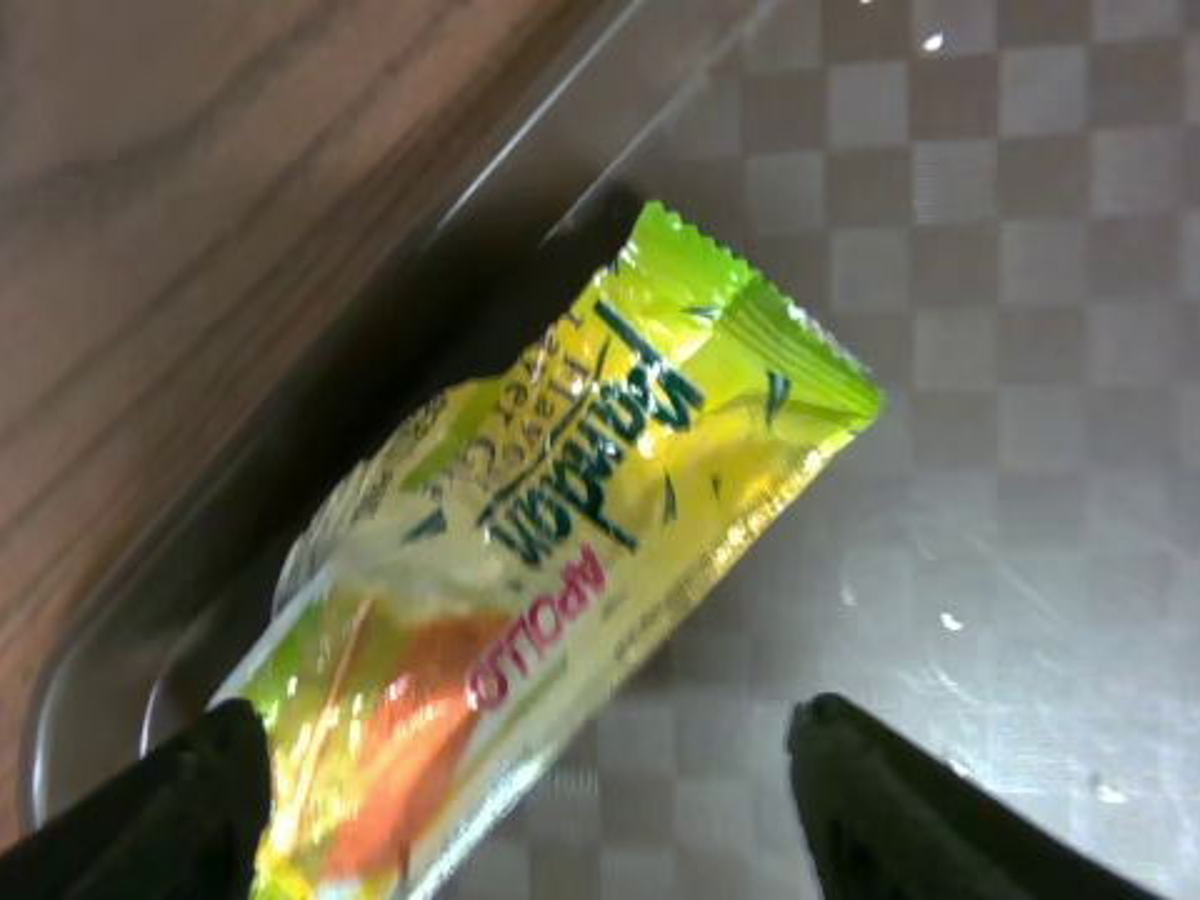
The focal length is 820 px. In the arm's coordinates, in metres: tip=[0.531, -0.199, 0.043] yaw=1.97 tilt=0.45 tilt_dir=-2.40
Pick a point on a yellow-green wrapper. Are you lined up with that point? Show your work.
Yellow-green wrapper: pixel (576, 473)
Going straight down, the gripper lands at: (537, 687)
Offset right in the image ≈ 0.005 m
Offset up in the image ≈ 0.029 m
Image right, in the arm's axes = (cos(yaw), sin(yaw)) = (cos(1.97), sin(1.97)) = (-0.389, 0.921)
Image up, in the arm's axes = (-sin(yaw), cos(yaw)) = (-0.921, -0.389)
Move = offset right × image right + offset up × image up = 0.005 × (-0.389, 0.921) + 0.029 × (-0.921, -0.389) = (-0.029, -0.007) m
Goal = tip + move = (0.531, -0.199) + (-0.029, -0.007) = (0.502, -0.206) m
Length of the move = √((-0.029)² + (-0.007)²) = 0.030 m
Lined up (within 0.02 m)? 0.030 ≥ 0.02, so no
